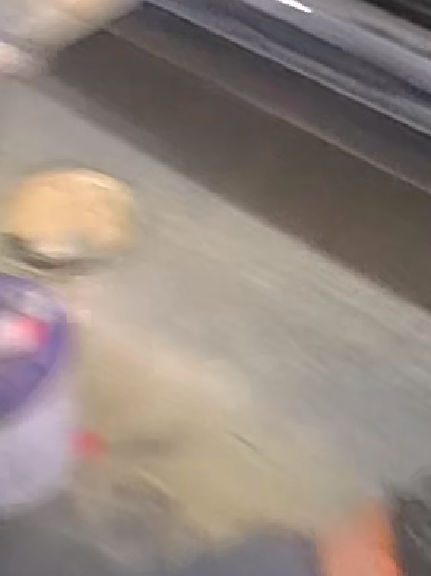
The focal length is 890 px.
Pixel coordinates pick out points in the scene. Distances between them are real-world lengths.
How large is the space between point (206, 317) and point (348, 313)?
14.0cm

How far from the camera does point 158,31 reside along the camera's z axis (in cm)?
58.2

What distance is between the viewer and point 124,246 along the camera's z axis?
944 millimetres

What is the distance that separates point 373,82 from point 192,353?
416 millimetres

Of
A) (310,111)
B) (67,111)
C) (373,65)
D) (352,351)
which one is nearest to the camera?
(373,65)

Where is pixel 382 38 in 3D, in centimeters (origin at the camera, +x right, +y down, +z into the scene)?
(9.0, -13.4, 46.5)

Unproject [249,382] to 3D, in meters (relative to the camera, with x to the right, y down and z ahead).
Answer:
(0.031, 0.085, 0.837)

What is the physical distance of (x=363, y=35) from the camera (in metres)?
0.471

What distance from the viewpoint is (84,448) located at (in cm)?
81.6

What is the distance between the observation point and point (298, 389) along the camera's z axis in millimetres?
836

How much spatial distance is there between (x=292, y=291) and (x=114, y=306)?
18.0 centimetres

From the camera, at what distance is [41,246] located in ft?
3.088

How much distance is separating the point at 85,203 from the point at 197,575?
708 millimetres

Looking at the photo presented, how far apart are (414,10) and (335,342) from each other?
1.535ft

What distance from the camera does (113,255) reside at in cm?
93.5

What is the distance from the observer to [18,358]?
2.305 ft

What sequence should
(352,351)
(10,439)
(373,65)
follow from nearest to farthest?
(373,65)
(10,439)
(352,351)

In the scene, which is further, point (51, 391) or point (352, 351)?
point (352, 351)

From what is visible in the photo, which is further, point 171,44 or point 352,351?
point 352,351

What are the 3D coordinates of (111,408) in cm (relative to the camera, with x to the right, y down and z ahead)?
(-9.4, 10.7, 82.7)

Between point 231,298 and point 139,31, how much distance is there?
0.366m

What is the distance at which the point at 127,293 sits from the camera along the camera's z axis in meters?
0.902

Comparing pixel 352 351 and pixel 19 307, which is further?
pixel 352 351
